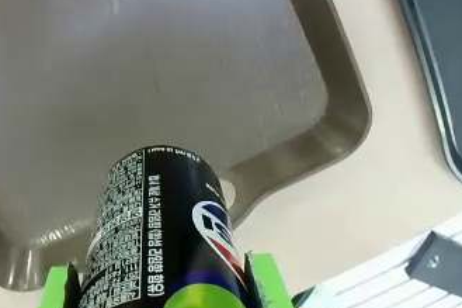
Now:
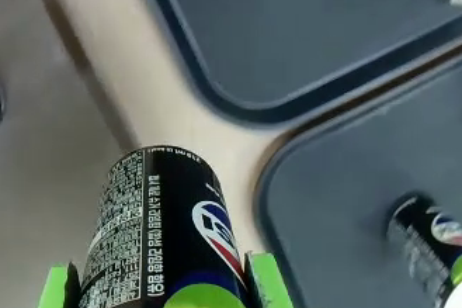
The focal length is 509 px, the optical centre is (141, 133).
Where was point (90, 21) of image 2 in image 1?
out of view
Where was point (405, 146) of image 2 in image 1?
out of view
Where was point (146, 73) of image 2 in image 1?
out of view
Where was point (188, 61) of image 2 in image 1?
out of view
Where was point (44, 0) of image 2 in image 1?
out of view
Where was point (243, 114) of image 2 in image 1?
out of view
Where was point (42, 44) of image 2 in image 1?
out of view
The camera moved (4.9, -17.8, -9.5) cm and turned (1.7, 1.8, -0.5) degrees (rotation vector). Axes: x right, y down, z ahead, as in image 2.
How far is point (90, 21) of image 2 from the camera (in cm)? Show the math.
In image 1: out of view, so can't triangulate
Depth by eye ~ 34.1 cm
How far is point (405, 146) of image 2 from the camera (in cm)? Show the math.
In image 1: out of view, so can't triangulate
Depth by eye ~ 36.6 cm
